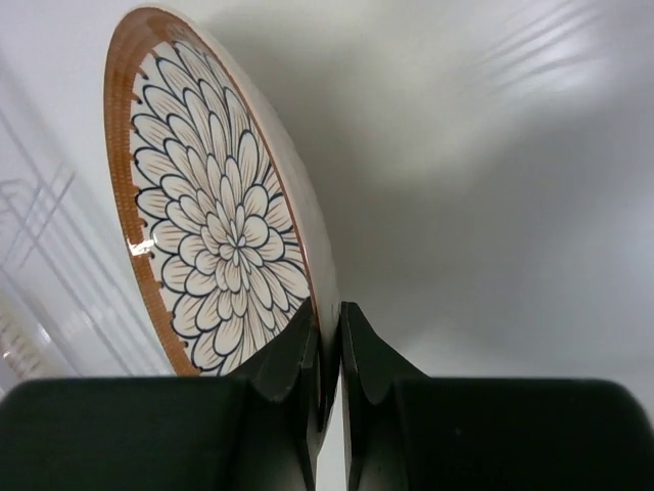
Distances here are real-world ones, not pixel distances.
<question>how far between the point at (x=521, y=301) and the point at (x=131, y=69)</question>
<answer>about 205 millimetres</answer>
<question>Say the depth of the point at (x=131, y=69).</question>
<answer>about 188 millimetres</answer>
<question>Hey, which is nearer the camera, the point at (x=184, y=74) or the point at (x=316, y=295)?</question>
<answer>the point at (x=316, y=295)</answer>
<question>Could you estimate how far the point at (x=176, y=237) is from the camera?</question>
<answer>about 227 millimetres</answer>
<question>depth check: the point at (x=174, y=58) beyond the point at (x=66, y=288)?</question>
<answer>nope</answer>
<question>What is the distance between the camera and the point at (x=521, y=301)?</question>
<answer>about 165 millimetres</answer>
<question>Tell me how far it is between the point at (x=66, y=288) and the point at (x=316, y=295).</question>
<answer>about 430 millimetres</answer>
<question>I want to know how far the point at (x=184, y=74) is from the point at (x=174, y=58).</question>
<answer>about 7 millimetres</answer>
